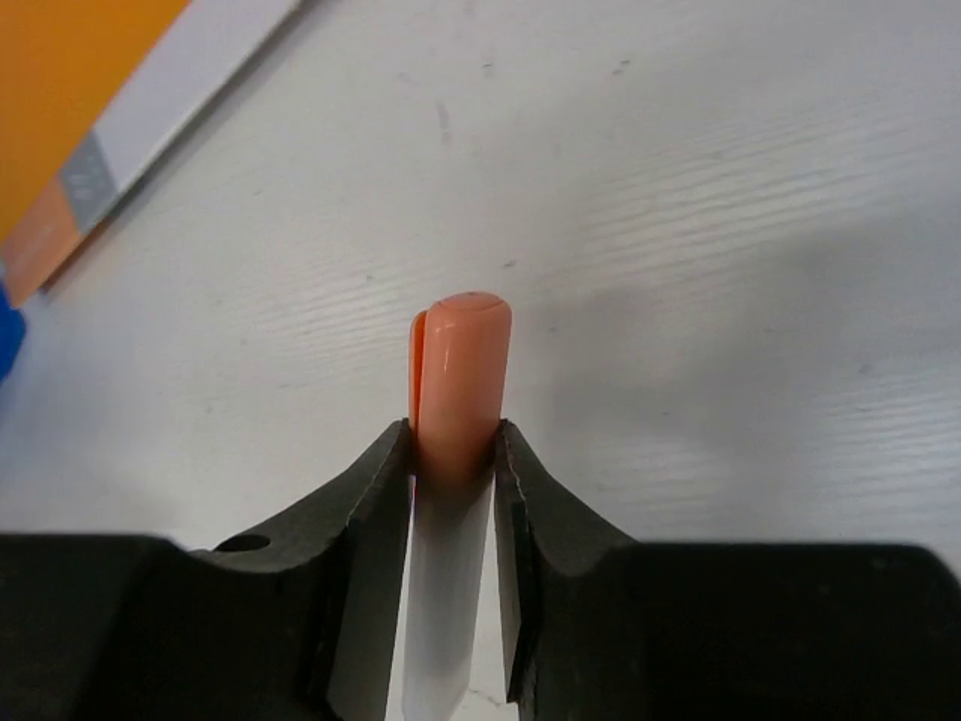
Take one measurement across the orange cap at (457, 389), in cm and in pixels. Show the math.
Physical size ~ 2.0 cm
Edge pixels: (410, 385), (501, 394)
Size in the image = sqrt((501 - 410)**2 + (394 - 385)**2) = 91 px
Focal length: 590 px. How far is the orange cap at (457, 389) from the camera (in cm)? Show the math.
Depth = focal length * physical size / size in the image = 590 * 2.0 / 91 = 13.0 cm
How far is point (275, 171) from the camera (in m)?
0.247
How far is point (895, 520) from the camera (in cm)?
16.5
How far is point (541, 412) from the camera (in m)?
0.211
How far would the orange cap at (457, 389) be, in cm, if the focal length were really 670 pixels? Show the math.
Depth = focal length * physical size / size in the image = 670 * 2.0 / 91 = 14.7 cm
